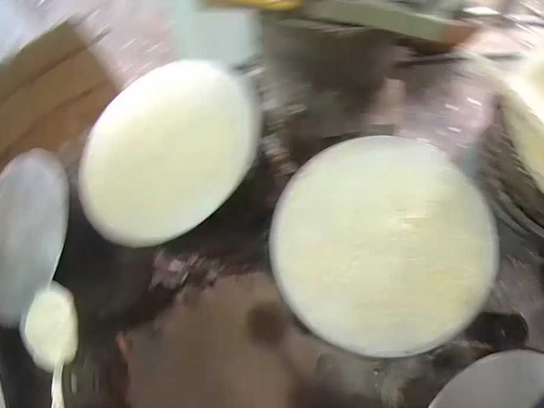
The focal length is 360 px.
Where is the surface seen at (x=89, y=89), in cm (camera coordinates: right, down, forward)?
(-93.5, -60.9, 159.7)

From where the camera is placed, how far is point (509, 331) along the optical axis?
0.692 meters

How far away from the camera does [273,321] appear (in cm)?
123.7

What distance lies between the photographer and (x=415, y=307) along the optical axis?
0.525 m

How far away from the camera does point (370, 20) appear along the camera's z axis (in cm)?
59.2

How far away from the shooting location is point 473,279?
0.534 m

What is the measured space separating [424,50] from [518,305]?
122.1 cm

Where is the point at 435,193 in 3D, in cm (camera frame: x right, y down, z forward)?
(28.4, -2.6, 59.4)

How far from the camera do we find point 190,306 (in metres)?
1.285

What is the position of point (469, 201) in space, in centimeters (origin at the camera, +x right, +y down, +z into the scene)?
(35.0, -1.6, 58.5)

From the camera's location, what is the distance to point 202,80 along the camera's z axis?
667mm

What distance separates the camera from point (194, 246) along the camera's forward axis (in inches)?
41.13

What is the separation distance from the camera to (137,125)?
636 millimetres

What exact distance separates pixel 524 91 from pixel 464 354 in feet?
1.867
